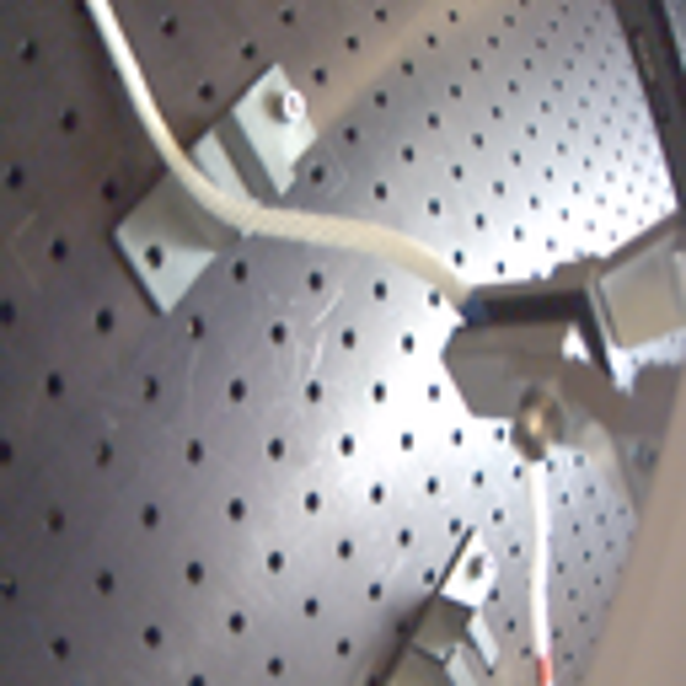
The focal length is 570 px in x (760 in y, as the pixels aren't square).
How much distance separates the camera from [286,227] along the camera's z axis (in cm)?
15.0

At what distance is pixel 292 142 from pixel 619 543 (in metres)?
0.338

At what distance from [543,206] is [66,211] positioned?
27.1 centimetres

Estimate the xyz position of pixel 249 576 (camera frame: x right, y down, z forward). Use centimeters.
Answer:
(-3.9, 6.7, 21.1)

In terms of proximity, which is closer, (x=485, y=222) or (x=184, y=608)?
(x=184, y=608)

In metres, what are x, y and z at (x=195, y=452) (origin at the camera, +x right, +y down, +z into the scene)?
(-0.058, 0.030, 0.207)

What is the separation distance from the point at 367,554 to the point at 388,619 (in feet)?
0.095

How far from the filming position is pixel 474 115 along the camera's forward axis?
294 millimetres

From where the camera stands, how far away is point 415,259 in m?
0.132

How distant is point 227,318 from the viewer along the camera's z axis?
0.684ft

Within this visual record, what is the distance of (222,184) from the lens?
178mm

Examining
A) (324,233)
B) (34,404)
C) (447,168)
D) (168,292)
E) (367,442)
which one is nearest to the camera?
(324,233)

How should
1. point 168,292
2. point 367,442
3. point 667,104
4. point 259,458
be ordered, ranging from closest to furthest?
point 168,292 → point 259,458 → point 367,442 → point 667,104

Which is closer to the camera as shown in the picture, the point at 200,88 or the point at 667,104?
the point at 200,88

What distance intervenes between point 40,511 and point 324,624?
0.123 metres

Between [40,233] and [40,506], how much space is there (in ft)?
0.224

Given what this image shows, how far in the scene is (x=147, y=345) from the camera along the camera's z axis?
190 millimetres

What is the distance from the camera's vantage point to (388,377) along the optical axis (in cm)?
25.4

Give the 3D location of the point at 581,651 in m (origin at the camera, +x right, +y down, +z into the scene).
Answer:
(0.169, 0.165, 0.362)

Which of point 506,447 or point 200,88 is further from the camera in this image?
point 506,447

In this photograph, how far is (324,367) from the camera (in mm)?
234

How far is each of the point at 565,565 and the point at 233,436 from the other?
0.807ft

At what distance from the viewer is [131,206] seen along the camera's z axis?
0.611ft
